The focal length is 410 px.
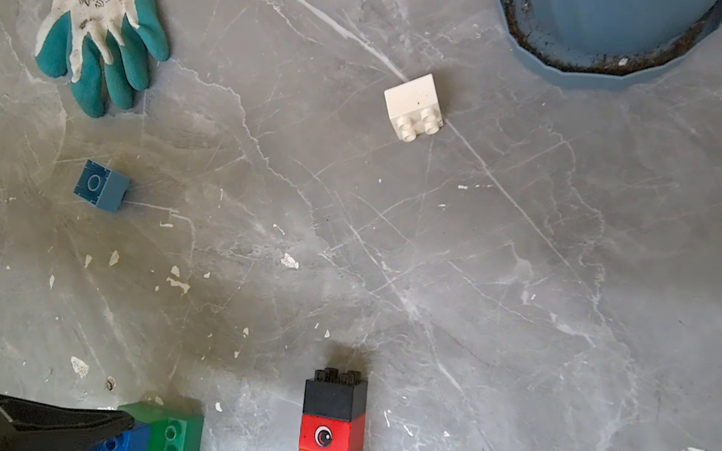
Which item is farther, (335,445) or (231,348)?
(231,348)

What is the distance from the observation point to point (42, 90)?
1.405 ft

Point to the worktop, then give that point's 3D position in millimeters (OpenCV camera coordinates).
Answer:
(578, 305), at (131, 46, 247)

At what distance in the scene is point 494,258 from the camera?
266mm

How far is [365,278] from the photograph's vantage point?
0.941 feet

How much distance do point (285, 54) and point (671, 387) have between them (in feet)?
1.12

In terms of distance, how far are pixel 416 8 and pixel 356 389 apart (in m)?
0.26

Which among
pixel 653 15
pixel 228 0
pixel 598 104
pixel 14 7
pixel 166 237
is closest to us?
pixel 653 15

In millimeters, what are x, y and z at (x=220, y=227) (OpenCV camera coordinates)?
(-113, 3, 330)

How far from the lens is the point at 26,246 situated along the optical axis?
38.6 cm

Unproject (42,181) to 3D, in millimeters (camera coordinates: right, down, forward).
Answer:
(-312, -39, 400)

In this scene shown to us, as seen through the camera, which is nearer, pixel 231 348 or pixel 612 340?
pixel 612 340

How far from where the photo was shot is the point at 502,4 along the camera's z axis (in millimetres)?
284

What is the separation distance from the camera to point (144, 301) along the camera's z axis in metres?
0.33

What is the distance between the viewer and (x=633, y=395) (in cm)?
22.8

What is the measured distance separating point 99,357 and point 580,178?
1.276 feet

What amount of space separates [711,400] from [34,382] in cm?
49.7

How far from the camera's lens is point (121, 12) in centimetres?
38.3
